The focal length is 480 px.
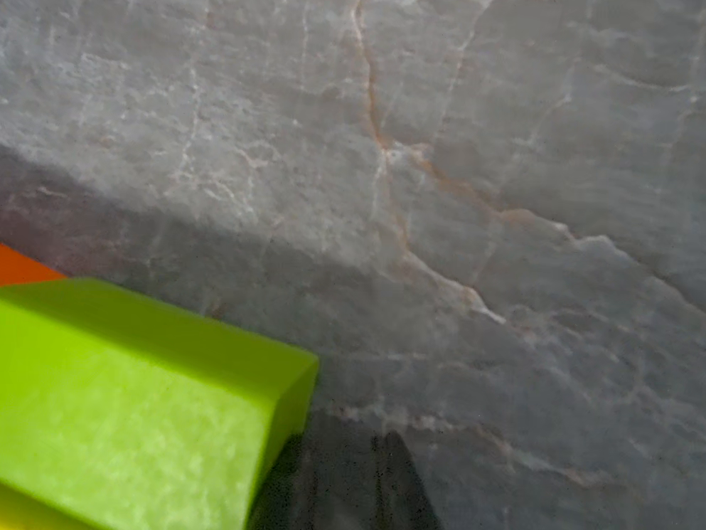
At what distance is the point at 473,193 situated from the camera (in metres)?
0.105

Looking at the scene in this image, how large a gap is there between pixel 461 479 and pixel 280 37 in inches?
3.97

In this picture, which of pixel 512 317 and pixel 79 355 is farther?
pixel 512 317

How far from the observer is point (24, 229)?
0.121 meters

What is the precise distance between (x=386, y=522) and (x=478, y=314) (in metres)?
0.043

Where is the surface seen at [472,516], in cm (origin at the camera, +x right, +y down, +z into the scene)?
(2.4, 4.7, 10.7)

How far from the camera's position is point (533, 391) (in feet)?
0.343

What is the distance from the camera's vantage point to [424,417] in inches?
4.24

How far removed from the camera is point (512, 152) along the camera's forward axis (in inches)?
4.07

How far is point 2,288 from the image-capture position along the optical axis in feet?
0.291

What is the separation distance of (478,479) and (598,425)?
0.026m

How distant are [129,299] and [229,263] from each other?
0.023 meters

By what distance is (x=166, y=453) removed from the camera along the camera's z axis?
8.0cm

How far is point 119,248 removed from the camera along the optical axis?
117mm

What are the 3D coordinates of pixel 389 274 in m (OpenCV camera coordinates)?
(0.008, 0.001, 0.108)

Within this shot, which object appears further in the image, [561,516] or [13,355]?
[561,516]

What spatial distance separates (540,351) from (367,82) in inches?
2.60

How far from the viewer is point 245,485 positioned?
7.8 cm

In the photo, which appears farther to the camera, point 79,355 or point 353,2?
point 353,2

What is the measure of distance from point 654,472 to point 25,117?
16.5cm

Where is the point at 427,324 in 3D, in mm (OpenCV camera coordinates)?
(16, 11, 107)
